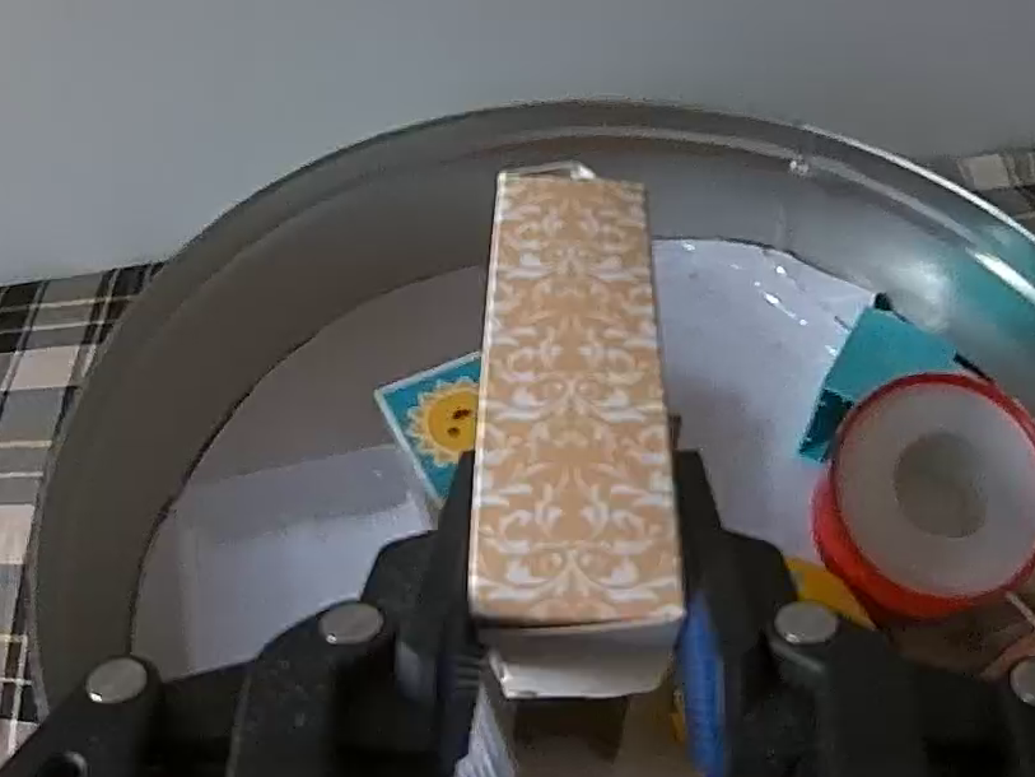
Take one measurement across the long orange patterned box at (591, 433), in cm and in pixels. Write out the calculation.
Real size ≈ 2.6 cm
Opposite edges: (470, 433), (671, 433)
Apparent size = 671 − 470 = 201 px
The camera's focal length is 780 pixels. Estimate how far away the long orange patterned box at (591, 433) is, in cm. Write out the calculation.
Depth = focal length × real size / apparent size = 780 × 2.6 / 201 = 10.1 cm
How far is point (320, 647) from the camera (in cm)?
7.5
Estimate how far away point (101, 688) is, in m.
0.07
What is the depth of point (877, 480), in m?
0.15
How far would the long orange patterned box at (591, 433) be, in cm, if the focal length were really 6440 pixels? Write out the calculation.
Depth = focal length × real size / apparent size = 6440 × 2.6 / 201 = 83.3 cm
